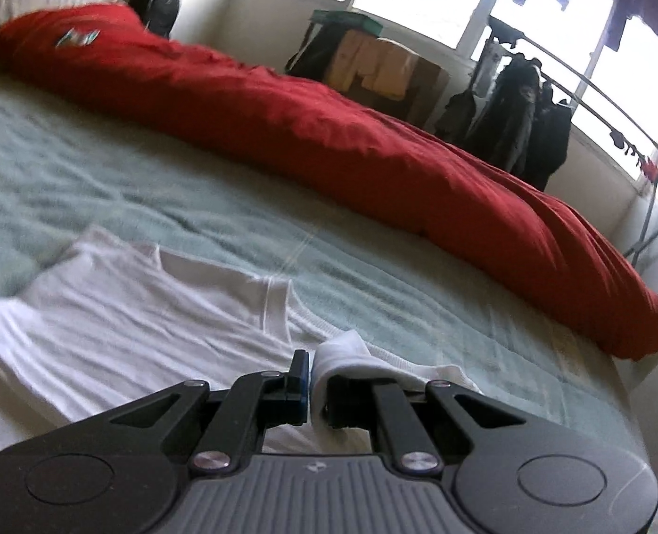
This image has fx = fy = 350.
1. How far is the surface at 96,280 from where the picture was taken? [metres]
0.198 metres
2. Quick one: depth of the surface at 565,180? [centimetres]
180.6 centimetres
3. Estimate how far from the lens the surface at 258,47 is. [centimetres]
193.8 centimetres
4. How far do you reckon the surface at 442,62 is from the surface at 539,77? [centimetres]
86.7 centimetres
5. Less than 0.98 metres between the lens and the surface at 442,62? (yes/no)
no
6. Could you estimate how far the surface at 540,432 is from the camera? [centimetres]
6.0 centimetres
